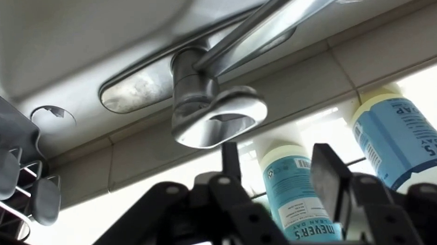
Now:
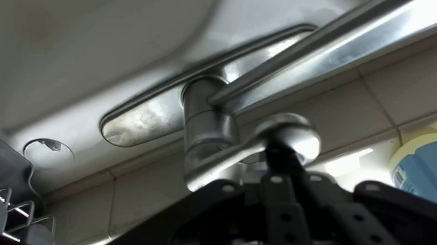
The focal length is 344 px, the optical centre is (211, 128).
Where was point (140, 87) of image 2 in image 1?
[134, 58]
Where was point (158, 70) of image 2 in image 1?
[149, 43]
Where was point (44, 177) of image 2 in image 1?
[50, 142]
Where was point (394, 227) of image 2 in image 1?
on the gripper
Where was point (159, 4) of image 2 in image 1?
out of view
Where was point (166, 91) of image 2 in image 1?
[157, 61]
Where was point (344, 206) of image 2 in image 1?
on the gripper
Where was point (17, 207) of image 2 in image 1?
[26, 166]
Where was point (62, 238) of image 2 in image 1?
[66, 196]
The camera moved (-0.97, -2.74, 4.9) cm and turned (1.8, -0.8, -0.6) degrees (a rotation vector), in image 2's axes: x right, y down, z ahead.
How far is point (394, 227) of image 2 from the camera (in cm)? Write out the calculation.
Same point in image 1: it moves with the camera, so can't triangulate
Estimated depth ≈ 11.5 cm
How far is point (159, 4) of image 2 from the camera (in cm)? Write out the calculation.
Same point in image 1: out of view, so can't triangulate
Estimated depth ≈ 29.8 cm
